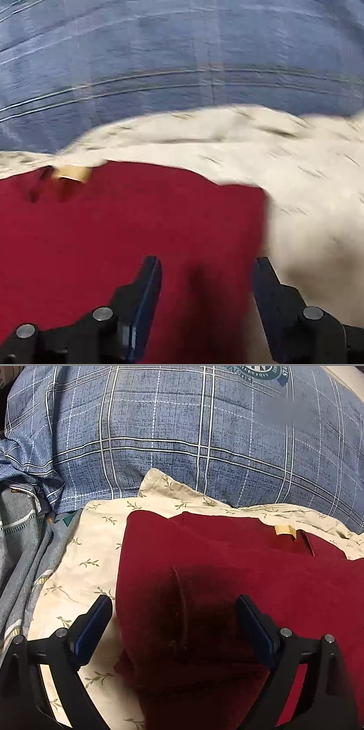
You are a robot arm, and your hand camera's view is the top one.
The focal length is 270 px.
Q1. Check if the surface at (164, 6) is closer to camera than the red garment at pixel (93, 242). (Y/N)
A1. N

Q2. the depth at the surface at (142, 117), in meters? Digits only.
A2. 0.31

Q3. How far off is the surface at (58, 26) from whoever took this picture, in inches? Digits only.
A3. 11

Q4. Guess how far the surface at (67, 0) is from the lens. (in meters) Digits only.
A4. 0.26

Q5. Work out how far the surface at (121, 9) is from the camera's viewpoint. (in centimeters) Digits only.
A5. 26

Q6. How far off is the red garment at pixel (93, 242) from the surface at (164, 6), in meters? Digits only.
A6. 0.25

